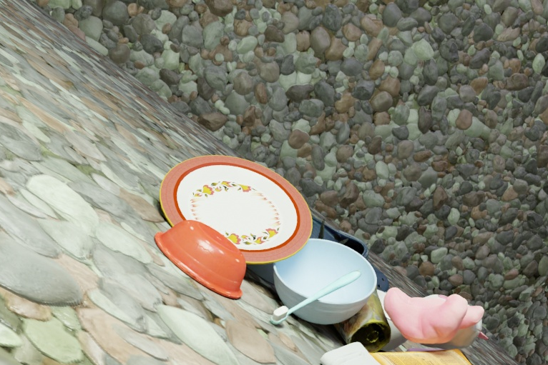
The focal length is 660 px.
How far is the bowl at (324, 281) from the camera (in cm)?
95.6
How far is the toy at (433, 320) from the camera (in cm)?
101.8
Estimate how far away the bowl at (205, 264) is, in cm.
81.1
